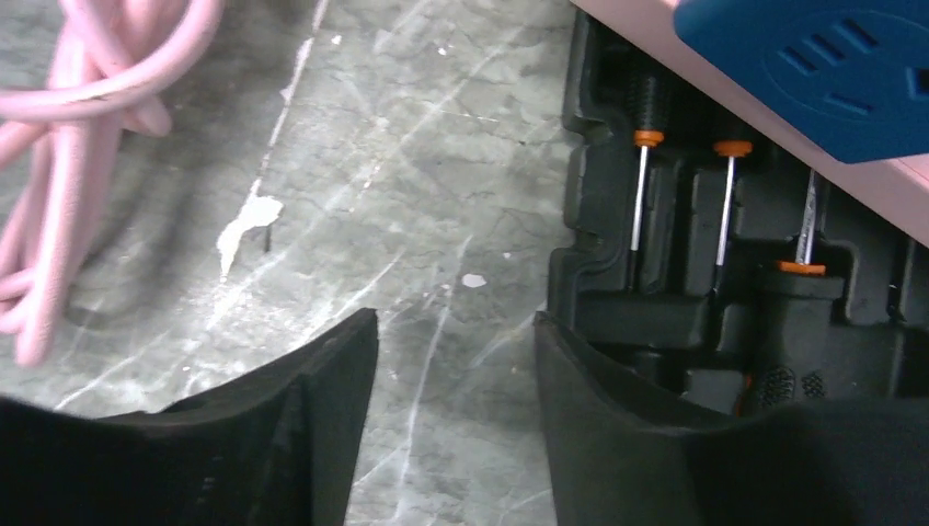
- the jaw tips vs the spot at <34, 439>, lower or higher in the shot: higher
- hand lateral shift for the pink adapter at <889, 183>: right by 0.119 m
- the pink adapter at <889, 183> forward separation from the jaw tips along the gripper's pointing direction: 0.017 m
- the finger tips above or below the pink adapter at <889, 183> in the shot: below
